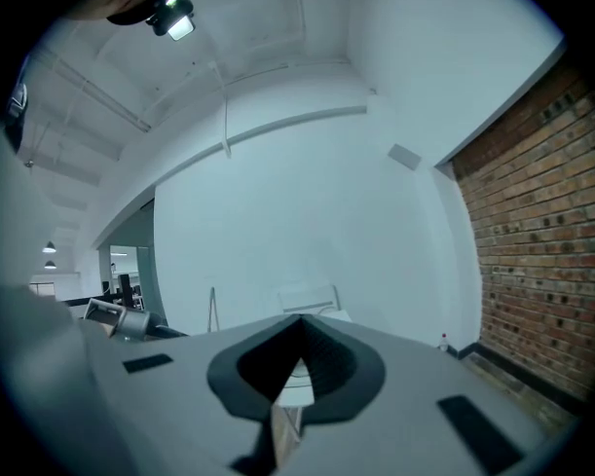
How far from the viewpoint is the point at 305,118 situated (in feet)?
3.23

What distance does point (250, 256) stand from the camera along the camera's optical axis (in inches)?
37.46

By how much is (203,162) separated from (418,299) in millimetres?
1993

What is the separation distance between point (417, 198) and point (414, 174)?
18.1 centimetres

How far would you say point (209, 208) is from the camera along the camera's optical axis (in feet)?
3.41

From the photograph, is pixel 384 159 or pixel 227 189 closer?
pixel 384 159

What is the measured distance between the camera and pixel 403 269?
0.79 metres

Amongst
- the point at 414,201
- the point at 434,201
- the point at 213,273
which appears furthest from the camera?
the point at 213,273

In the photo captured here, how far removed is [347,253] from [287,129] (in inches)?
40.78

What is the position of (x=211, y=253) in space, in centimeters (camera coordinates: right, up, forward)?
(-63.3, -11.4, 100.1)

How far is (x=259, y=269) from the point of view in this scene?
3.065 ft

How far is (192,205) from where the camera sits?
1074 millimetres

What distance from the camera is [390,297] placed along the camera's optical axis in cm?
78.8

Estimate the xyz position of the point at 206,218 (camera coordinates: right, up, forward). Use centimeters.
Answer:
(-70.0, 15.1, 103.6)

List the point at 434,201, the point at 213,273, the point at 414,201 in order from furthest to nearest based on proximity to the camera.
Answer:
the point at 213,273 > the point at 414,201 > the point at 434,201

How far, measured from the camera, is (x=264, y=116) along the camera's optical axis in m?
1.00

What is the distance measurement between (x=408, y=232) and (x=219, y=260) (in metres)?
1.30

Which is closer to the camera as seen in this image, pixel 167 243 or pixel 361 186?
pixel 361 186

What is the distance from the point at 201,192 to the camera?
1073 mm

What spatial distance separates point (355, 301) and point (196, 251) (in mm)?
1203

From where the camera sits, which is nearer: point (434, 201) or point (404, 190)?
point (434, 201)

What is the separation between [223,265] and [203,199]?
56.7 cm

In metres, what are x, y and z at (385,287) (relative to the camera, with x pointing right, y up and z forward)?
(0.543, -0.309, 0.801)
